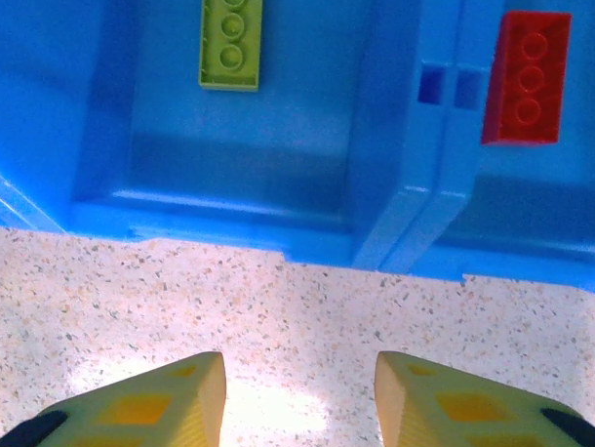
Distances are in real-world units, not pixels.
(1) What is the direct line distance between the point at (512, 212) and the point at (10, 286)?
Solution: 303 millimetres
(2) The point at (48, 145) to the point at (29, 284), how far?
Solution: 125 millimetres
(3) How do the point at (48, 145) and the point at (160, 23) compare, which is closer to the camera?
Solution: the point at (48, 145)
